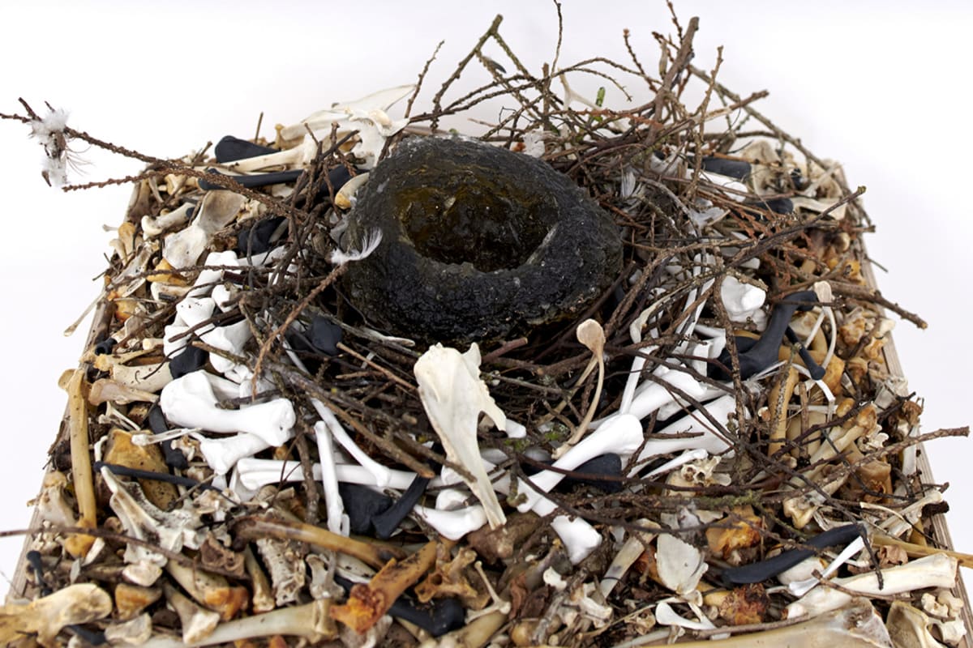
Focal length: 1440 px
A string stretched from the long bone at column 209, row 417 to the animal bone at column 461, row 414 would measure 133mm.
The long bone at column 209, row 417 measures 25mm across.
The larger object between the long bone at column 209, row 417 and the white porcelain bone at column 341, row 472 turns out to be the white porcelain bone.
